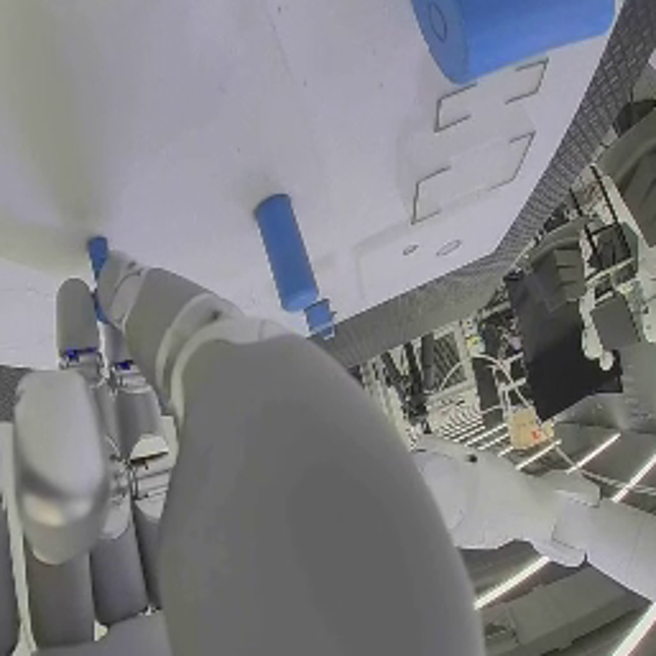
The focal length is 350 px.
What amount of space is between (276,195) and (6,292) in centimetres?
13.2

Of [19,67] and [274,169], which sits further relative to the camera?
[274,169]

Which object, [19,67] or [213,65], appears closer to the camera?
[19,67]

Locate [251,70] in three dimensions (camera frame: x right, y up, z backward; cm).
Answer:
(-1.9, 6.4, -9.7)

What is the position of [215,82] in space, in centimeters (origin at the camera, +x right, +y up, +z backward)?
(-3.0, 6.1, -9.5)

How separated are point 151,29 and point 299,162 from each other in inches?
3.01

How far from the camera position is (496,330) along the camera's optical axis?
10.039 feet

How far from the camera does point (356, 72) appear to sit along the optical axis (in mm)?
114

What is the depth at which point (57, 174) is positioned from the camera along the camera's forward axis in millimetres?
88

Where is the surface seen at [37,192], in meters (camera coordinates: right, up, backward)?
(-0.094, 0.043, -0.087)

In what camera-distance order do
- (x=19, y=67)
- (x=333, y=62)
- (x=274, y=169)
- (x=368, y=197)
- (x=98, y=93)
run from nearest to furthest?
(x=19, y=67), (x=98, y=93), (x=333, y=62), (x=274, y=169), (x=368, y=197)

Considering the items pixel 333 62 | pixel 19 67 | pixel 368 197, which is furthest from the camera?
pixel 368 197

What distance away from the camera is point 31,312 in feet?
0.452

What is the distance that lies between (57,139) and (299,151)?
0.089m

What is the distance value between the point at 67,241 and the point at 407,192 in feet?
0.544

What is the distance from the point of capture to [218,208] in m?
0.144

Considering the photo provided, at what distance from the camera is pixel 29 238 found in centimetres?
9.9

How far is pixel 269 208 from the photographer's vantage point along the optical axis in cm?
14.2

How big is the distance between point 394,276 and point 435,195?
132mm

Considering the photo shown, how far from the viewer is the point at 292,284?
0.441ft

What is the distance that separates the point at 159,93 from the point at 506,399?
359.5 centimetres

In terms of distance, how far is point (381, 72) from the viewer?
4.62 inches

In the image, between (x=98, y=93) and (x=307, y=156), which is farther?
(x=307, y=156)
